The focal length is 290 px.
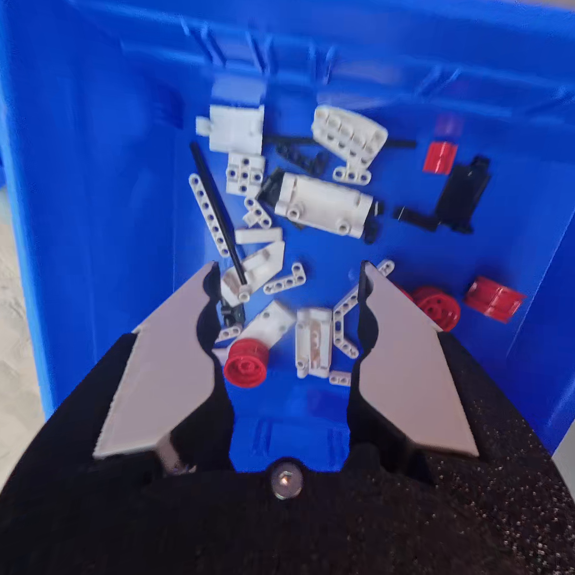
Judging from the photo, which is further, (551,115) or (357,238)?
(357,238)

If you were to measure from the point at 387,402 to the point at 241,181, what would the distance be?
0.159m

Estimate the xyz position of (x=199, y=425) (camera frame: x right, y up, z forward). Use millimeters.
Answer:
(-20, -32, 66)

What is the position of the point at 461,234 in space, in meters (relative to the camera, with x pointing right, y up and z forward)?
(0.117, 0.035, 0.192)

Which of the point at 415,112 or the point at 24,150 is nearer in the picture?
the point at 24,150

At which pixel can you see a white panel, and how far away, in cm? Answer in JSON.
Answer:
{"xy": [313, 342], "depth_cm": 21.5}

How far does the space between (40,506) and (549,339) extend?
258mm

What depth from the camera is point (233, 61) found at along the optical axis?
12.9 cm

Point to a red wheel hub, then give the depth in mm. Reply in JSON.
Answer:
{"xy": [246, 362], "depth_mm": 208}

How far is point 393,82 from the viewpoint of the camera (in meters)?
0.122

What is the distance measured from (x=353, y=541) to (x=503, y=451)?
38 mm

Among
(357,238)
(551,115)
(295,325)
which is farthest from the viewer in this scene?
(295,325)

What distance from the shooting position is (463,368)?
7.7 cm

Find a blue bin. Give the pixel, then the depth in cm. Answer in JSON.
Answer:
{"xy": [101, 211], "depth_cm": 13.8}

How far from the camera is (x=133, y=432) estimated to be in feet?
0.208

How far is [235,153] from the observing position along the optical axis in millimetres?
181

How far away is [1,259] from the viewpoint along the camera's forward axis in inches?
36.26

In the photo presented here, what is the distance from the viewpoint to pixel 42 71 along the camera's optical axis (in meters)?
0.103

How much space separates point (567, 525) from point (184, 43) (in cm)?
18.1

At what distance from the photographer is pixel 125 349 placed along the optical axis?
8.6cm
